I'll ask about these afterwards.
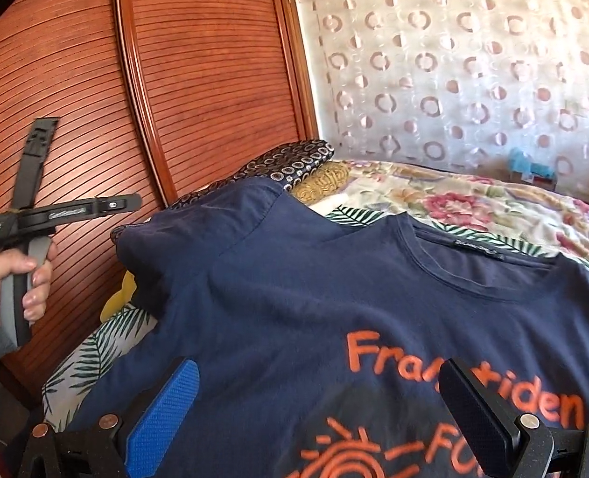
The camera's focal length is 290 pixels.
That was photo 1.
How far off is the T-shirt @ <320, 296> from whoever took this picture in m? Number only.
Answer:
0.316
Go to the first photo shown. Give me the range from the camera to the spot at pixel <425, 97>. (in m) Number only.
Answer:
1.606
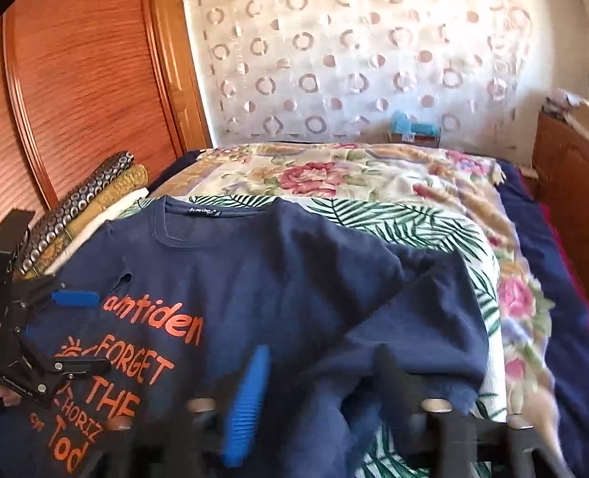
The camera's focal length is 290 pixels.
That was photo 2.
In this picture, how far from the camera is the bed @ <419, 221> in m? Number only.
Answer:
0.297
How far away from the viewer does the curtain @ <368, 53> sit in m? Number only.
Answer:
1.529
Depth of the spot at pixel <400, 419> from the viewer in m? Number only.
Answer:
0.068
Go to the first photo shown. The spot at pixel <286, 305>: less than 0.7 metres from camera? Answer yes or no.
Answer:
Yes
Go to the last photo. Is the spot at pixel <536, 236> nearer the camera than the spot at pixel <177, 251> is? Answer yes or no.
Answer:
No
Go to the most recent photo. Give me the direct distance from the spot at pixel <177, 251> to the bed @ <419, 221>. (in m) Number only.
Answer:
0.278
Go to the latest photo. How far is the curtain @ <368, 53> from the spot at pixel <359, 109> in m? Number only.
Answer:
0.400
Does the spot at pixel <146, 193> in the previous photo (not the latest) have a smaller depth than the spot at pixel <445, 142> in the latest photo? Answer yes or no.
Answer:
Yes
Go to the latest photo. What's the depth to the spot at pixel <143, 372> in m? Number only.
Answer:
0.184
